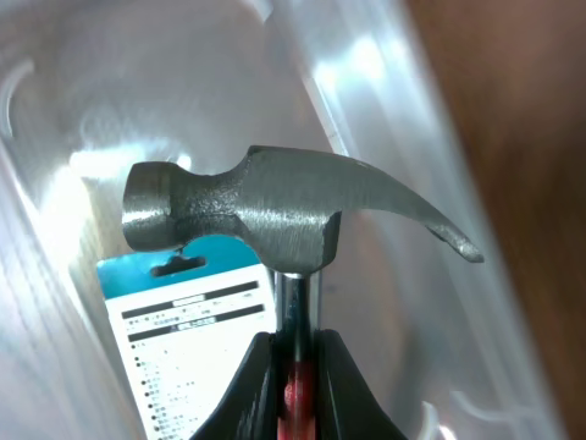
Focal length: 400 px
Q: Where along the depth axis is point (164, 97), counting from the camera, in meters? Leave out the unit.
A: 0.203
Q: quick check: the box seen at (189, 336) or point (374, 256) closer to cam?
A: box seen at (189, 336)
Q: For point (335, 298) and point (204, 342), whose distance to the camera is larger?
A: point (335, 298)
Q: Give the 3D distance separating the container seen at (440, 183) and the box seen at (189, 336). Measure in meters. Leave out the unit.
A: 0.147
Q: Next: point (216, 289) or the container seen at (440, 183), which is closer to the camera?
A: point (216, 289)
